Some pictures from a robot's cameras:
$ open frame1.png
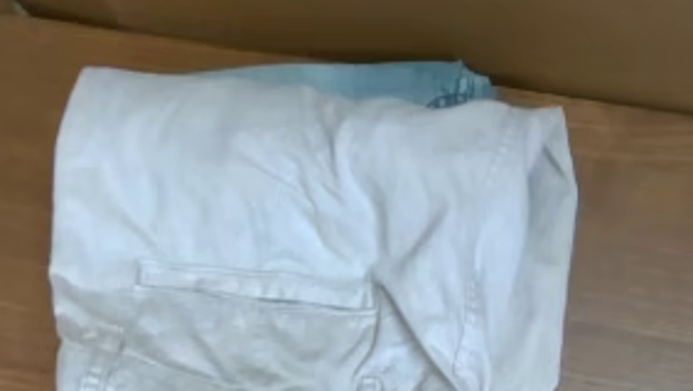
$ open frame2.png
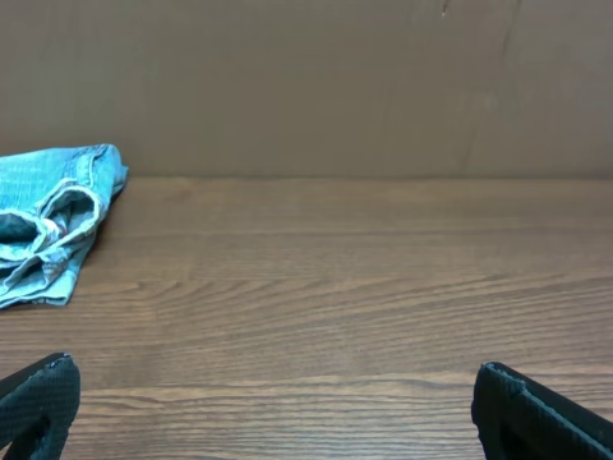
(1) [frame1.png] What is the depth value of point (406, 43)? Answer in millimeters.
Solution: The camera sees point (406, 43) at a depth of 572 millimeters.
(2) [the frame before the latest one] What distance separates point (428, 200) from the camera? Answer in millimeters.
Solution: The estimated depth of point (428, 200) from the camera is 437 millimeters.
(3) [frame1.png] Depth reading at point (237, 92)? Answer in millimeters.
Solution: Point (237, 92) is at a depth of 485 millimeters.
